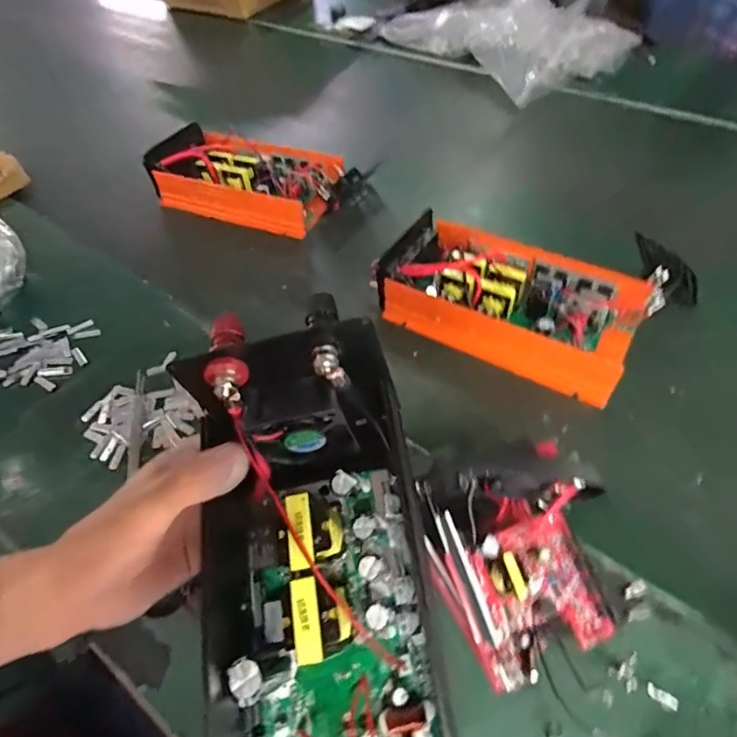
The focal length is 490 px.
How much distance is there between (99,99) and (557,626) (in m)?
1.727

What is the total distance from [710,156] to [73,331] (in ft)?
3.972

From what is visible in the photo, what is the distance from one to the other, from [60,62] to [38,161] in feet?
1.175

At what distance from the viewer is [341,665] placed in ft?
0.790

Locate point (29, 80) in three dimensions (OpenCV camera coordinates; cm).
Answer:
(-98.6, -83.7, 139.6)

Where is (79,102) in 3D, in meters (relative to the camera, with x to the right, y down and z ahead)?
(-0.862, -0.793, 1.435)

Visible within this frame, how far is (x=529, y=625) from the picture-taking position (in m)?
0.328

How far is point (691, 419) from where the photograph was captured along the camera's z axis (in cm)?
52.4

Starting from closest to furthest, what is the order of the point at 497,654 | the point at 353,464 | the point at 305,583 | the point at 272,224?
the point at 305,583 → the point at 353,464 → the point at 497,654 → the point at 272,224

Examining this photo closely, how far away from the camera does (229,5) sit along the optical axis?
1242mm

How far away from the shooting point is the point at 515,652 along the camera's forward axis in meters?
0.321

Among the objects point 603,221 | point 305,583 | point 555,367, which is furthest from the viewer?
point 603,221

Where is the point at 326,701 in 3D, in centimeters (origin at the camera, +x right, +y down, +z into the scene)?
(-2.0, 15.6, 23.6)

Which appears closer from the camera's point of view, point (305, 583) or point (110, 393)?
point (305, 583)

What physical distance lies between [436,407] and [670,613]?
278 millimetres

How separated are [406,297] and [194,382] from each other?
35.9 cm

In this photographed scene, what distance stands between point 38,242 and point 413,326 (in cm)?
58.8

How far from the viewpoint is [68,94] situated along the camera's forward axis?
1.420 m

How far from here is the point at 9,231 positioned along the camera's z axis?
1.916 ft

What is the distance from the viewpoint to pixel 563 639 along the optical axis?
35.4 centimetres

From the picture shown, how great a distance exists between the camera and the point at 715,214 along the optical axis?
109.9 cm

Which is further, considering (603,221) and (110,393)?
(603,221)

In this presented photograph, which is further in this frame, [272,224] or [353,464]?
[272,224]
